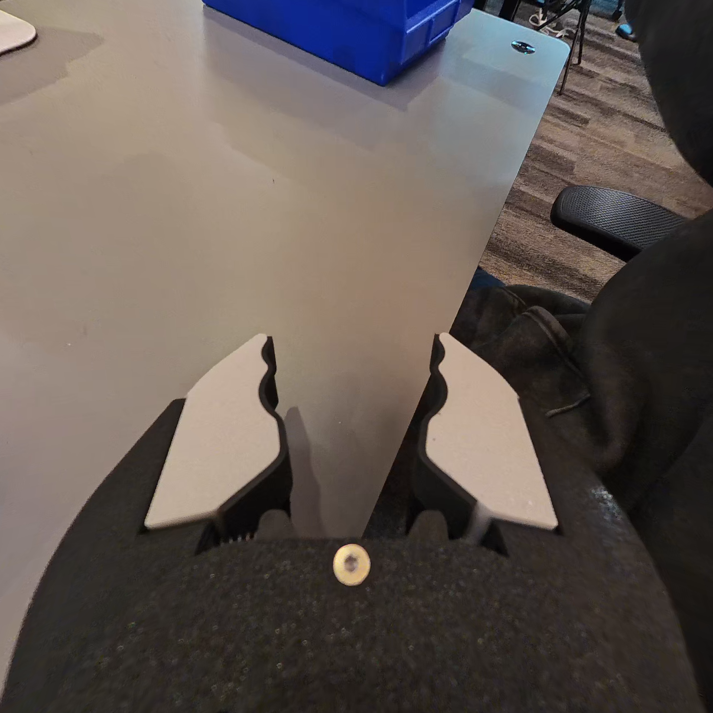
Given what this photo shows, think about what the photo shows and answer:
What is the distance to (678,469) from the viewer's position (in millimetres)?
172

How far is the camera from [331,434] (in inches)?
6.75

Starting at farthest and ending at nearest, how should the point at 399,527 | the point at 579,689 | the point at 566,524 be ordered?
the point at 399,527
the point at 566,524
the point at 579,689

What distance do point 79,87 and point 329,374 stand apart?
0.366m

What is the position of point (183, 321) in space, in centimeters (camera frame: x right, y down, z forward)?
(-11.0, -2.2, 19.1)

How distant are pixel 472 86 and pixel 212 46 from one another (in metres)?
0.306

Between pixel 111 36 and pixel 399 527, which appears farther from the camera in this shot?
pixel 111 36

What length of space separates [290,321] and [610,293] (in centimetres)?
25.8

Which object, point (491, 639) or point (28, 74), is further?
point (28, 74)

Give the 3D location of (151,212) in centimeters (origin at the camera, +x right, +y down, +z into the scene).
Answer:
(-15.4, -10.8, 22.5)

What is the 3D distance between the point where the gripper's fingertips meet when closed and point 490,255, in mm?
1306

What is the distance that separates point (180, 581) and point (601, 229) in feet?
1.361

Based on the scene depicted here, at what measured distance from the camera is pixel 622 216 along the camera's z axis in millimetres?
316

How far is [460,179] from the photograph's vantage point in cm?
28.5

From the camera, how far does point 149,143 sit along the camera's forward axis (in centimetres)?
25.7

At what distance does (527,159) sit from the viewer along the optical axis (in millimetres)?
1574

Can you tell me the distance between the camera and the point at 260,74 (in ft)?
1.058

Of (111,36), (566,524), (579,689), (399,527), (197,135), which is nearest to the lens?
(579,689)

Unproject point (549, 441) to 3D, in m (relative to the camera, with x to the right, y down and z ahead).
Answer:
(0.049, 0.021, 0.075)

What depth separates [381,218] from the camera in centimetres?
25.1

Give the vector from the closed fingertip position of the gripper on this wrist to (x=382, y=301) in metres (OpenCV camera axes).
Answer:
(0.020, -0.030, 0.072)

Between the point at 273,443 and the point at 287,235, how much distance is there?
19.7 centimetres

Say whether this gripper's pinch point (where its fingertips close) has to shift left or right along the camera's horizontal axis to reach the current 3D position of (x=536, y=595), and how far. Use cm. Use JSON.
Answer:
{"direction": "right", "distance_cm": 2.8}

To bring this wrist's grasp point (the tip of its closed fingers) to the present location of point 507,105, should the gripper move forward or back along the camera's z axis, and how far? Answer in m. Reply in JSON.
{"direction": "forward", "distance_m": 0.212}

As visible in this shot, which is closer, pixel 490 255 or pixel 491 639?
pixel 491 639

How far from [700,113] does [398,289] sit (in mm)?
223

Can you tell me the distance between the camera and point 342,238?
236mm
